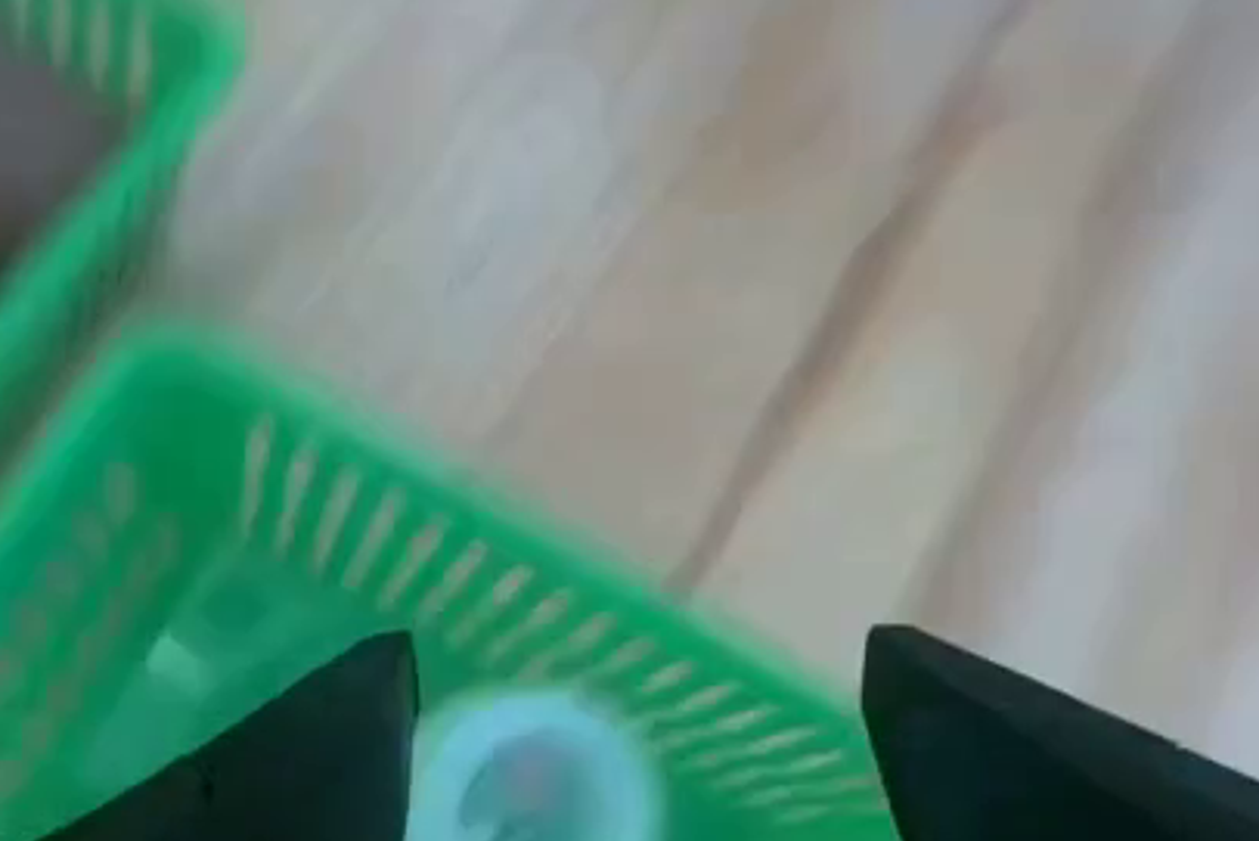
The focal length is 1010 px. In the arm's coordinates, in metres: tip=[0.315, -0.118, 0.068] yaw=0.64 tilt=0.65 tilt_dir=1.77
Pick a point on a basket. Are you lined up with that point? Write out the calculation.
Basket: at (215, 522)
Spot straight below the gripper: (477, 683)
Gap right in the picture ≈ -0.047 m
Gap up in the picture ≈ 0.027 m
Picture right, in the arm's axes = (cos(yaw), sin(yaw)) = (cos(0.64), sin(0.64)) = (0.802, 0.597)
Picture up, in the arm's axes = (-sin(yaw), cos(yaw)) = (-0.597, 0.802)
Move = gap right × picture right + gap up × picture up = -0.047 × (0.802, 0.597) + 0.027 × (-0.597, 0.802) = (-0.054, -0.006) m
Goal = tip + move = (0.315, -0.118) + (-0.054, -0.006) = (0.261, -0.124) m
Length of the move = √((-0.054)² + (-0.006)²) = 0.054 m
Lined up (within 0.02 m)? 0.054 ≥ 0.02, so no
